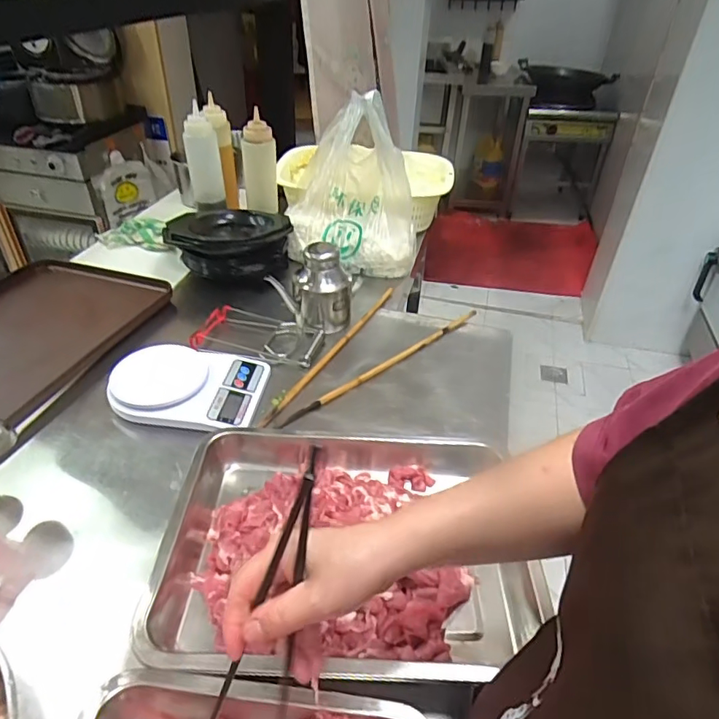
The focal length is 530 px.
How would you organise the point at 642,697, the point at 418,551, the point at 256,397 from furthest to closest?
the point at 256,397 > the point at 418,551 > the point at 642,697

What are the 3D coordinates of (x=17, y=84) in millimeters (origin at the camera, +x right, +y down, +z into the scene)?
(-1271, -1021, 1976)

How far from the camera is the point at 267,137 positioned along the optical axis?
3.184 feet

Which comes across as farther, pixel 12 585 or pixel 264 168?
pixel 264 168

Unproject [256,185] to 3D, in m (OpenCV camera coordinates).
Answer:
(-0.205, -0.346, 1.055)

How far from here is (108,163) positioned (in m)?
2.07

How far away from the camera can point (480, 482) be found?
0.37 m

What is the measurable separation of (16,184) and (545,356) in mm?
2199

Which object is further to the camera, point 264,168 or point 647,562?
point 264,168

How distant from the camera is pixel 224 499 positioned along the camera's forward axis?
0.60 m

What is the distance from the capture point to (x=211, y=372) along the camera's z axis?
725mm

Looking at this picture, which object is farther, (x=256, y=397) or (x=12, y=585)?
(x=256, y=397)

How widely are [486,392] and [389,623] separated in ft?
1.25

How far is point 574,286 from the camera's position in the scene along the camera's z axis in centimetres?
256.7

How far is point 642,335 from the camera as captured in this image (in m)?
2.01

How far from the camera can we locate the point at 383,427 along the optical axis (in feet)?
2.26

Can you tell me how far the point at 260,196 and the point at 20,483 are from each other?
0.67m

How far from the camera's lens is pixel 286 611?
1.057ft

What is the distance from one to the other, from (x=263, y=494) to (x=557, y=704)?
40.5cm

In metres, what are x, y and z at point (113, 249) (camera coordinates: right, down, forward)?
(-0.491, -0.219, 1.061)

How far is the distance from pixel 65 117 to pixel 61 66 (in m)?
0.21

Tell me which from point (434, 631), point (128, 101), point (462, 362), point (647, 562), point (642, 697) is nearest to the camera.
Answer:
point (642, 697)

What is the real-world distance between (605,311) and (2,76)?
2.45m
